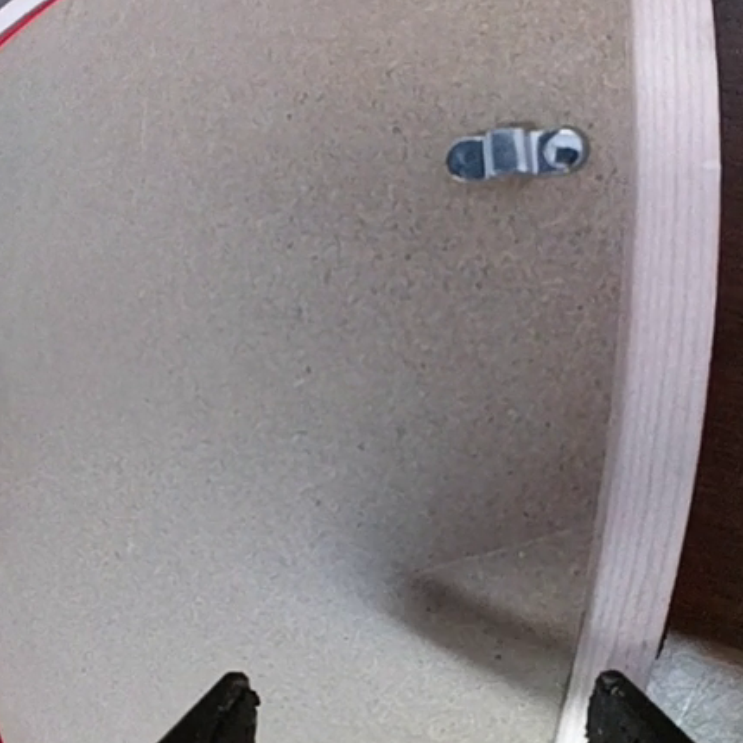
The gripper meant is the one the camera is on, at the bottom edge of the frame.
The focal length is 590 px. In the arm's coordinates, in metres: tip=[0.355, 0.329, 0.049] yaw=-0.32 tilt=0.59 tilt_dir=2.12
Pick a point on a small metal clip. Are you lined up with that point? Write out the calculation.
Small metal clip: pixel (501, 152)
Going straight down, the gripper lands at: (477, 649)
Error right in the image: about 0.008 m
Error up in the image: about 0.099 m
Image right, in the arm's axes = (cos(yaw), sin(yaw)) = (cos(-0.32), sin(-0.32)) = (0.949, -0.315)
Image up, in the arm's axes = (-sin(yaw), cos(yaw)) = (0.315, 0.949)
Move = error right * image right + error up * image up = 0.008 * (0.949, -0.315) + 0.099 * (0.315, 0.949) = (0.039, 0.091) m
New position = tip + move = (0.355, 0.329) + (0.039, 0.091) = (0.394, 0.420) m
Distance to move = sqrt(0.039^2 + 0.091^2) = 0.099 m
Lined up (within 0.02 m)? 0.099 >= 0.02, so no
